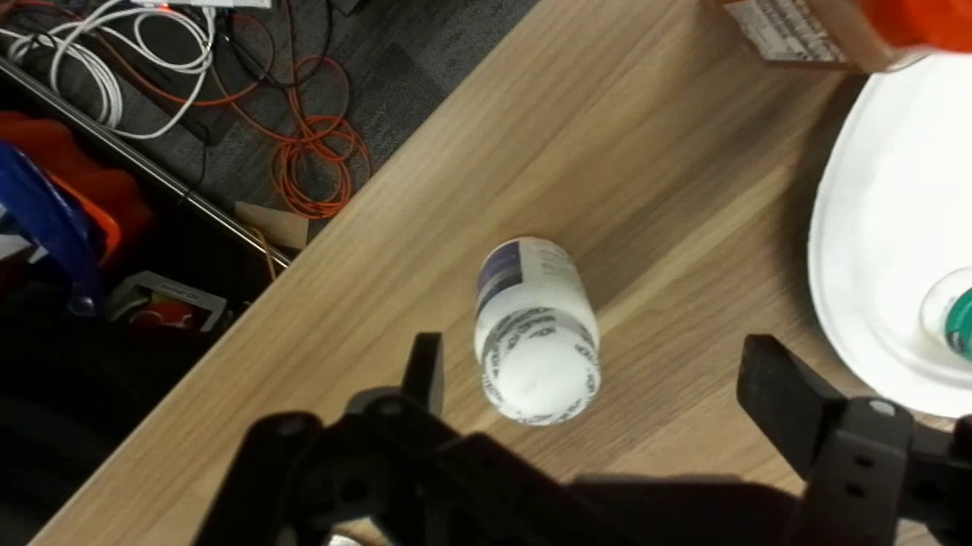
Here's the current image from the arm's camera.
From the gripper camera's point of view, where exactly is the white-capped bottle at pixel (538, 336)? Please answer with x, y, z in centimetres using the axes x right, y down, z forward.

(1.6, 1.9, 17.8)

